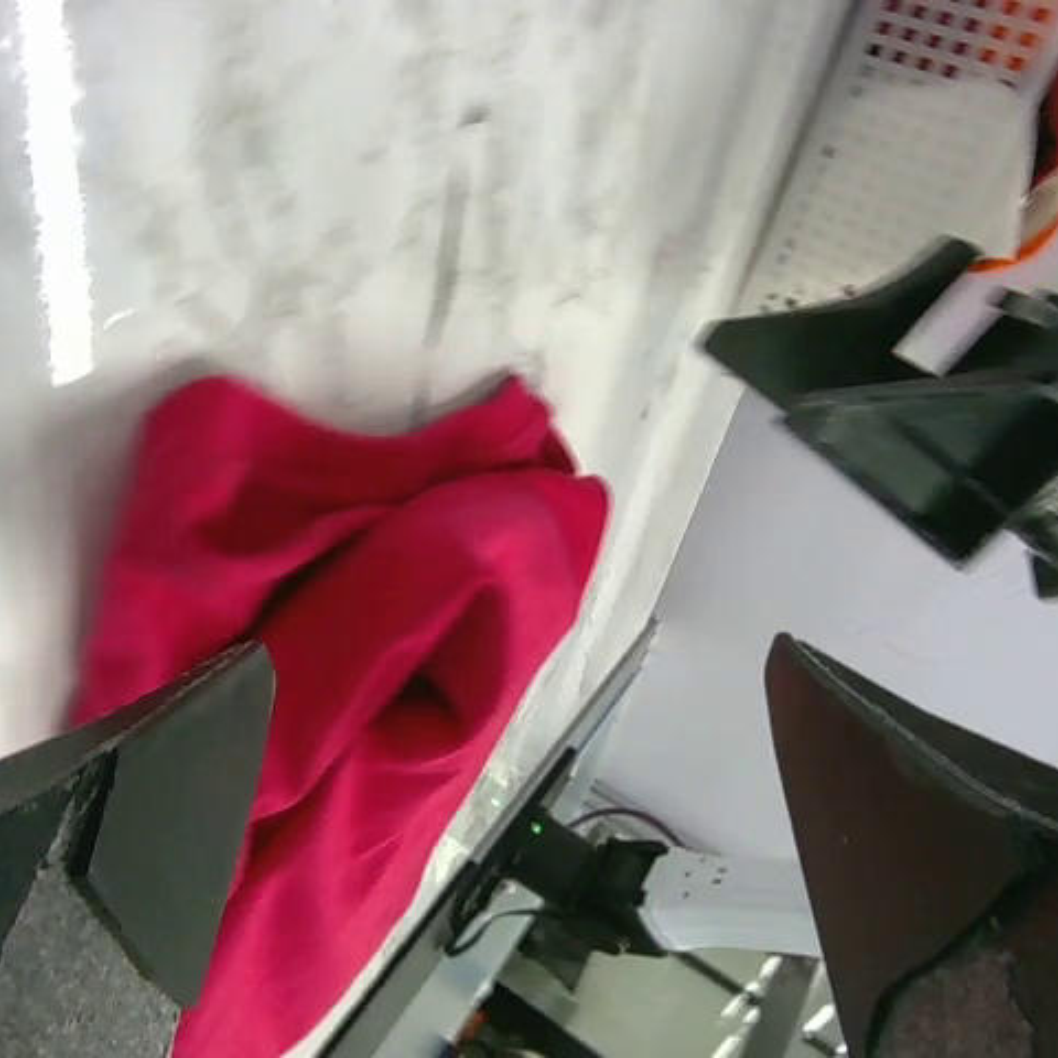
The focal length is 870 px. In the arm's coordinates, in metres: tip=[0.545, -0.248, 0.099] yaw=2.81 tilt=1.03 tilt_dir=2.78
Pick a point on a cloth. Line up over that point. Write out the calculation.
Cloth: at (408, 571)
Spot straight below the gripper: (236, 497)
Offset right in the image: about 0.016 m
Offset up in the image: about -0.025 m
Image right, in the arm's axes = (cos(yaw), sin(yaw)) = (cos(2.81), sin(2.81)) = (-0.946, 0.326)
Image up, in the arm's axes = (-sin(yaw), cos(yaw)) = (-0.326, -0.946)
Move = offset right * image right + offset up * image up = 0.016 * (-0.946, 0.326) + (-0.025) * (-0.326, -0.946) = (-0.007, 0.029) m
Target = tip + move = (0.545, -0.248) + (-0.007, 0.029) = (0.538, -0.219) m
Length of the move = sqrt((-0.007)^2 + 0.029^2) = 0.030 m
Lined up before moving (within 0.02 m)? 0.030 >= 0.02, so no
